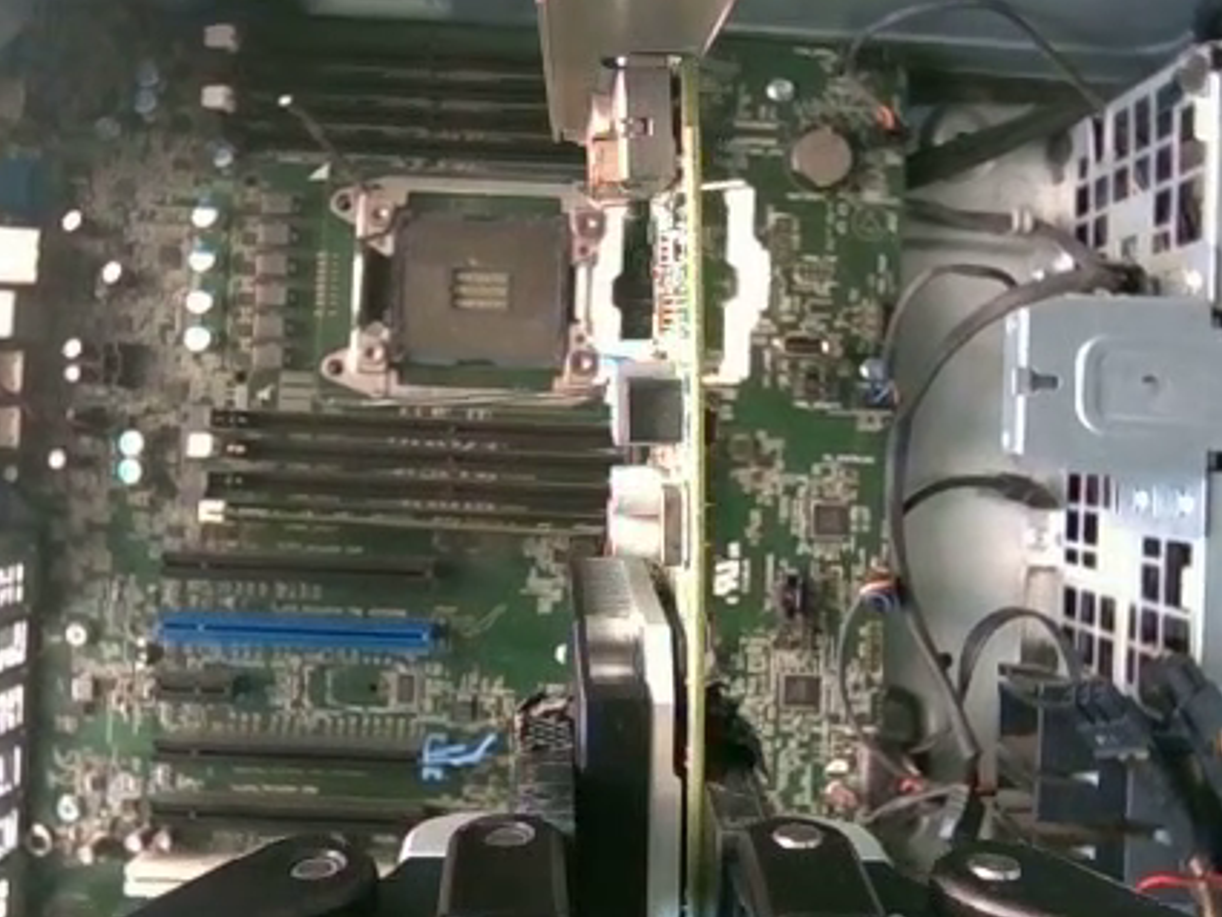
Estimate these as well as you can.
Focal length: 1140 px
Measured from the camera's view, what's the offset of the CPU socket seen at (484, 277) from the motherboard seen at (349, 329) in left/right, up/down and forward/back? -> Right by 4.5 cm, then up by 1.7 cm, then forward by 0.1 cm.
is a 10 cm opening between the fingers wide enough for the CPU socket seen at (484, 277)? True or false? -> True.
